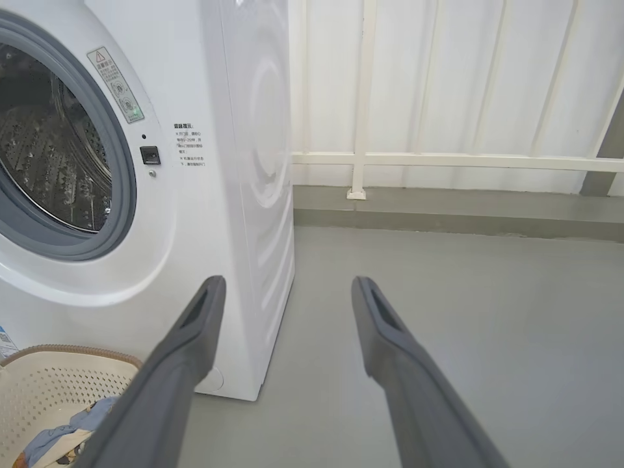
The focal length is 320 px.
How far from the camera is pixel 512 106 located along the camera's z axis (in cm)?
109.1

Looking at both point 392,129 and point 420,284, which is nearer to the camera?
point 420,284

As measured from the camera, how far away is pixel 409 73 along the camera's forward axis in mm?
1076

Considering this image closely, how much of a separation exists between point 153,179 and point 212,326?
1.131ft

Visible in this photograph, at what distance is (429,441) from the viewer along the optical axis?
6.1 cm

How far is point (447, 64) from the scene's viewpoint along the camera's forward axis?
3.477 feet

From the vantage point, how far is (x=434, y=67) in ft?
3.497

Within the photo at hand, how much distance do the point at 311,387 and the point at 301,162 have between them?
2.580 feet

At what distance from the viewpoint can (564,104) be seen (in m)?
1.073

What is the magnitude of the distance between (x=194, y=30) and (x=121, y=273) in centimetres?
35.0

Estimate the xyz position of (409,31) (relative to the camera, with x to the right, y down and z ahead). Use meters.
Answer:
(0.298, -0.628, 1.020)

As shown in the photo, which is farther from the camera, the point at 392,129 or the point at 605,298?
the point at 392,129

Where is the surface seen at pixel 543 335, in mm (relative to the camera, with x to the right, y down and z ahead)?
(492, 217, 733)

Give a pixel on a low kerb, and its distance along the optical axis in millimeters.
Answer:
(480, 214), 1138 millimeters

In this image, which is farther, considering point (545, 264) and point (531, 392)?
point (545, 264)

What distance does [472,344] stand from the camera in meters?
0.710

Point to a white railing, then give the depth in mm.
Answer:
[447,159], 1126 mm

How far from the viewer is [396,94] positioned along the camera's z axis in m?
1.109

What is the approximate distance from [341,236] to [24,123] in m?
0.897
